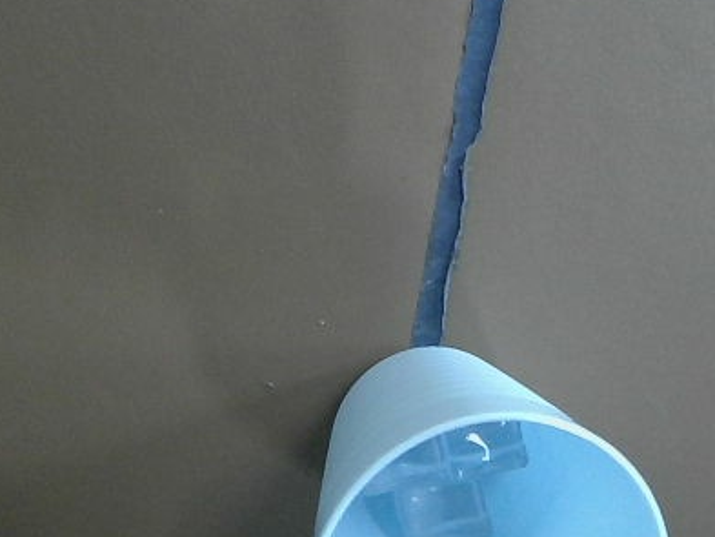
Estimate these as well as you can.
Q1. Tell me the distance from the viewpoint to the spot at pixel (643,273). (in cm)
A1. 25.3

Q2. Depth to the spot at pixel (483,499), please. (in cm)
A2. 24.9

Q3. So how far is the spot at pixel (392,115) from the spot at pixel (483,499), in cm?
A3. 11.4

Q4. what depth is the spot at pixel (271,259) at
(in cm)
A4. 24.3

